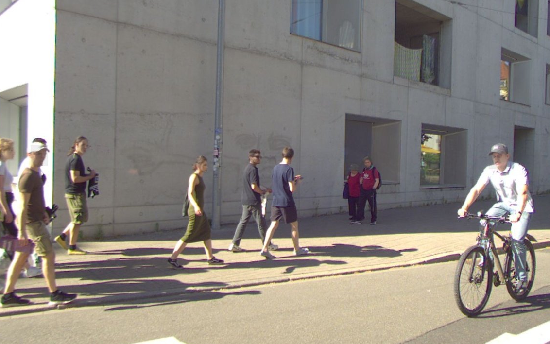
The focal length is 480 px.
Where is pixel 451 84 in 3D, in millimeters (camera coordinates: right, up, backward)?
(6297, 3000, -17104)

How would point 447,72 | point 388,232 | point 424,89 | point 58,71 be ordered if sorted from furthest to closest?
1. point 447,72
2. point 424,89
3. point 388,232
4. point 58,71

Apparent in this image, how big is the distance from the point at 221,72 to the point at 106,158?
289 cm

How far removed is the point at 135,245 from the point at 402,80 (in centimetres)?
997

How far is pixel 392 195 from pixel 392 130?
76.5 inches

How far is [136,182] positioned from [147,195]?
1.13 ft

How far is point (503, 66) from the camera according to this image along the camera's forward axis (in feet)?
64.9

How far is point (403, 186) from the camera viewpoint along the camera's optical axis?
15.2 meters

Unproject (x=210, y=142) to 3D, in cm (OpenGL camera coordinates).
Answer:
(-137, 62, -1032)

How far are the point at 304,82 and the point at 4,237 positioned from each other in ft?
27.6

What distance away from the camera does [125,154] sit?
905 centimetres

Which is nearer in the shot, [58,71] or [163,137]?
[58,71]

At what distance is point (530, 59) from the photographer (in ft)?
71.8

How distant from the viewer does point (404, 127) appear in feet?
49.6

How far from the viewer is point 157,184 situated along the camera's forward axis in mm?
9519

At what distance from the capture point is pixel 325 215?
1255 centimetres

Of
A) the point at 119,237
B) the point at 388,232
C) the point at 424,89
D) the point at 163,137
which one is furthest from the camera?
the point at 424,89

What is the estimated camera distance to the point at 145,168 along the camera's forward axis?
935 centimetres

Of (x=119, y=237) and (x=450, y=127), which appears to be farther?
(x=450, y=127)

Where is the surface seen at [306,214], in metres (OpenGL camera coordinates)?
(0.80, -1.04, -12.26)

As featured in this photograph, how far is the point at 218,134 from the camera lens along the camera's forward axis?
32.9 feet

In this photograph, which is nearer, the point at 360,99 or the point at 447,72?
the point at 360,99

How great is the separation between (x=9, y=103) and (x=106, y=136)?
4.24 meters
